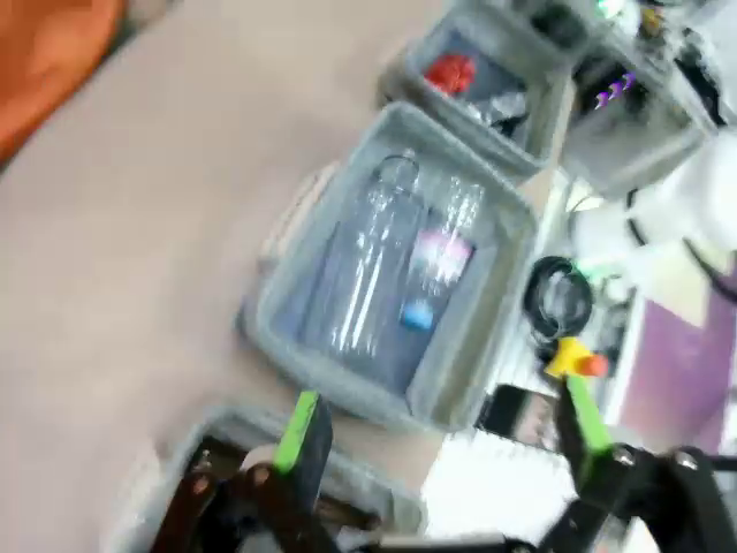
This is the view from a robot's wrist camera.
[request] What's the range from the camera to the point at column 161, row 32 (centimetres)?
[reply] Somewhere near 42.3 cm.
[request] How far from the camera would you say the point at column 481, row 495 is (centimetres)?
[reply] 59.8 cm or so.
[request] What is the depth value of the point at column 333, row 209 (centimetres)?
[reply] Looks like 42.8 cm.
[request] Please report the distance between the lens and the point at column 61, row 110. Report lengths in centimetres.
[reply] It's roughly 36.0 cm from the lens.
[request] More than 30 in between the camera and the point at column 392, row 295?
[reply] No
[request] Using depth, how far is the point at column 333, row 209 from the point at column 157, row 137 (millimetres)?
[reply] My estimate is 213 mm.
